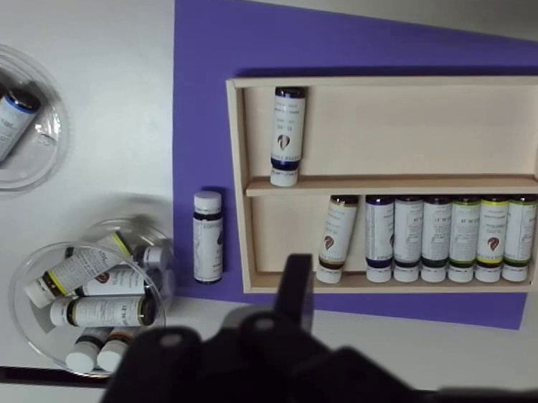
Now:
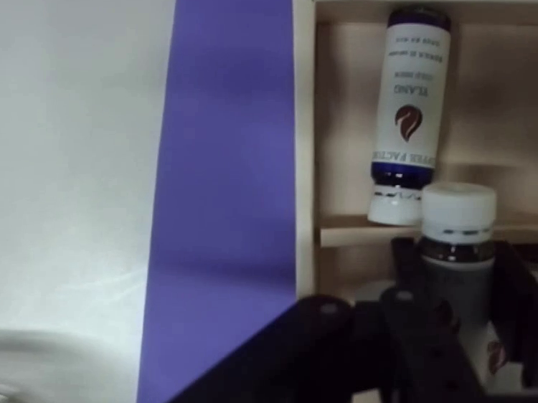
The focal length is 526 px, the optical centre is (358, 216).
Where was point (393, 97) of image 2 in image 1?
[276, 130]
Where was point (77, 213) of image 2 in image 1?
[138, 175]
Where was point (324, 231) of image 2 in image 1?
[247, 190]
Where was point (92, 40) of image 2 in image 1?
[135, 94]
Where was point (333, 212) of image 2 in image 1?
[256, 176]
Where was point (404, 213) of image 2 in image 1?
[286, 181]
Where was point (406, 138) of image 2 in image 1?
[282, 149]
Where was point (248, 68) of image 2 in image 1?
[212, 106]
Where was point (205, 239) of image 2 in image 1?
[198, 187]
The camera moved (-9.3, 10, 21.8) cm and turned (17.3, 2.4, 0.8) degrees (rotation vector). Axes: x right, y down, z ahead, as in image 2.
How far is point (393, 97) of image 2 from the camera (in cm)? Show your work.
Match in image 1: (276, 130)
Lens distortion: small
Without the rotation = (276, 130) rotated by (-17.3, -2.4, -0.8) degrees = (253, 291)
Shift in y = 291 − 97 = 194 px
Pixels from centre = 291 − 216 = 75 px
Depth = (focal length × move down − pixels from centre × move ahead) / shift = (526 × 10 − 75 × 21.8) / 194 = (5260 − 1635) / 194 = 3625 / 194 = 18.7 cm
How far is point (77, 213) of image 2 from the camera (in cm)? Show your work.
Match in image 1: (138, 175)
Lens distortion: small
Without the rotation = (138, 175) rotated by (-17.3, -2.4, -0.8) degrees = (106, 340)
Shift in y = 340 − 213 = 127 px
Pixels from centre = 340 − 216 = 124 px
Depth = (focal length × move down − pixels from centre × move ahead) / shift = (526 × 10 − 124 × 21.8) / 127 = (5260 − 2703.2) / 127 = 2556.8 / 127 = 20.1 cm
